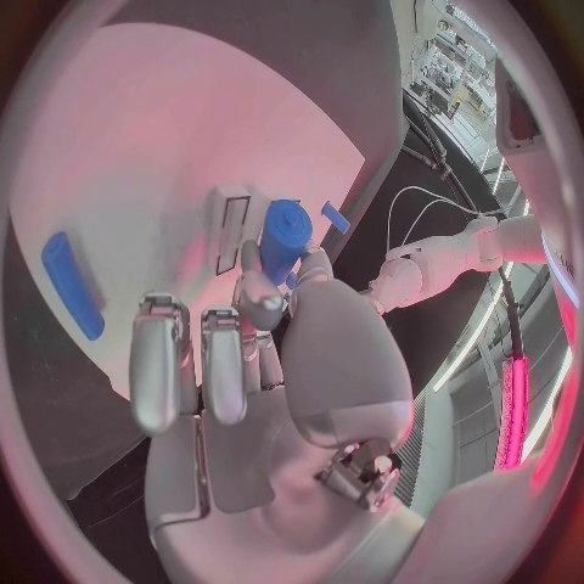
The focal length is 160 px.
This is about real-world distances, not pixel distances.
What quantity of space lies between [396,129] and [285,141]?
38.8cm

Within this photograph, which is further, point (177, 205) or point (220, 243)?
point (220, 243)

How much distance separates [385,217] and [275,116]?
69.0 cm

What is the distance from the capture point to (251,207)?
108 mm

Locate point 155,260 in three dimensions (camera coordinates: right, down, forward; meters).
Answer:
(-0.082, -0.015, 0.082)

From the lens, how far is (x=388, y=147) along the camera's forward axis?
315 mm

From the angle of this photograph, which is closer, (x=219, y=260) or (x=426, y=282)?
(x=219, y=260)

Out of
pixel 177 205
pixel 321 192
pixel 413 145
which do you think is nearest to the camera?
pixel 177 205

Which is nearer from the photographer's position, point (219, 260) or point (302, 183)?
point (219, 260)

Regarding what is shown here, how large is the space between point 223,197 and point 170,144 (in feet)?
0.13

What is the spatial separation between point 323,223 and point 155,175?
25.8 centimetres

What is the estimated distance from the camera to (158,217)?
70 mm

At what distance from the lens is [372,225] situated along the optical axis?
64.2cm

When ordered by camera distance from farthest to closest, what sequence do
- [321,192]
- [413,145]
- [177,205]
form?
[413,145], [321,192], [177,205]

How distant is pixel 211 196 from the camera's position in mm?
90

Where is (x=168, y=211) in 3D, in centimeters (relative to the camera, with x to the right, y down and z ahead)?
(-6.5, -3.5, 7.3)

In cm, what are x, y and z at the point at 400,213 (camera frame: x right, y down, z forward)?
(48.0, -26.1, 56.0)

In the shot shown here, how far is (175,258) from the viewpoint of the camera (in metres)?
0.10

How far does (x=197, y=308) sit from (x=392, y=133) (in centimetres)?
47.6

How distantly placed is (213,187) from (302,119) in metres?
0.08

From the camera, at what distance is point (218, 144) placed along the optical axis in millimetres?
72

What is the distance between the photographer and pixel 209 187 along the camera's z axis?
8.6 cm

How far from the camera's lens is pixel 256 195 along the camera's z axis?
10.4 centimetres
